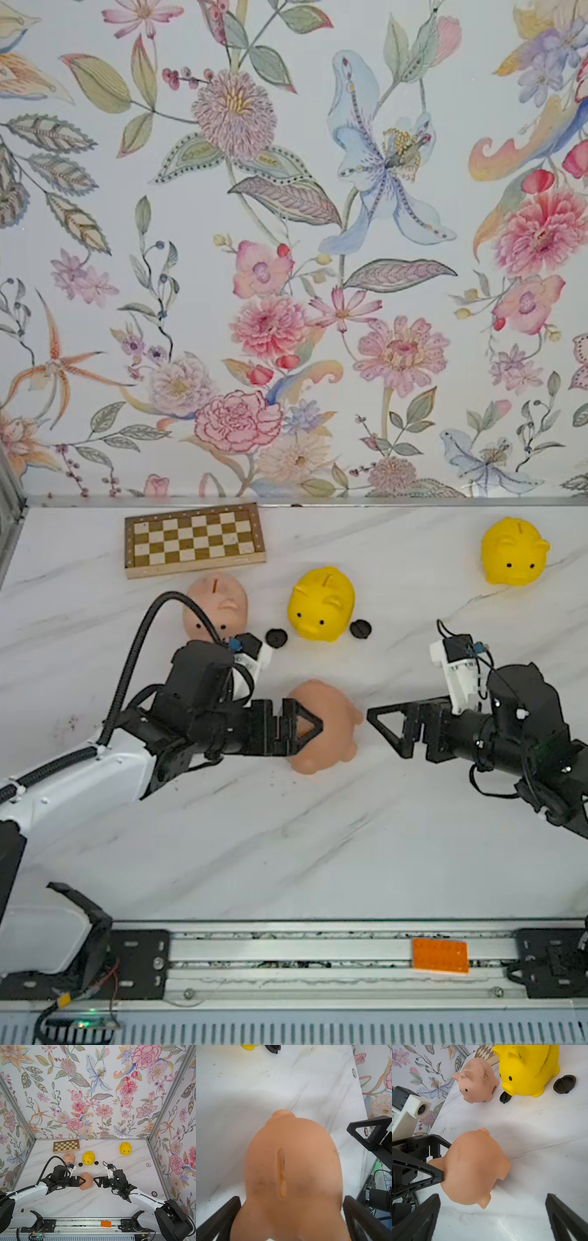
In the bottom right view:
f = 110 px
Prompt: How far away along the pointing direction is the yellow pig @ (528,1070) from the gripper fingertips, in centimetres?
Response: 14.4 cm

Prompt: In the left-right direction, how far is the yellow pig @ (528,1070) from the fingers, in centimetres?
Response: 5.8 cm to the right

